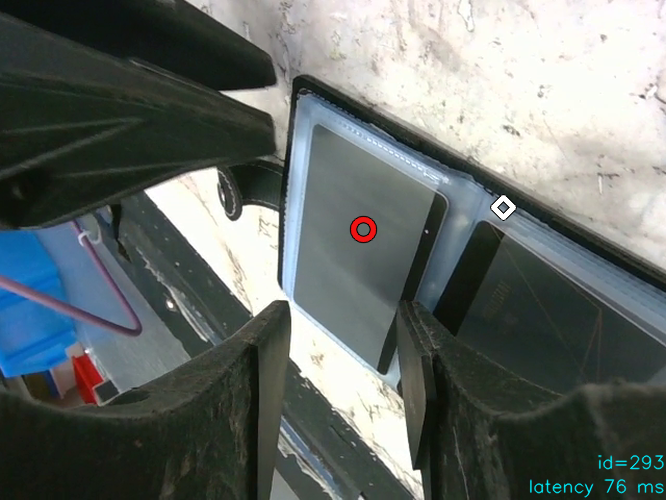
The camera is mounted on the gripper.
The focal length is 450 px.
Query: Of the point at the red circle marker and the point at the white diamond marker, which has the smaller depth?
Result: The point at the white diamond marker
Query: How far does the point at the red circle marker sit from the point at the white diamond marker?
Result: ~5.2 centimeters
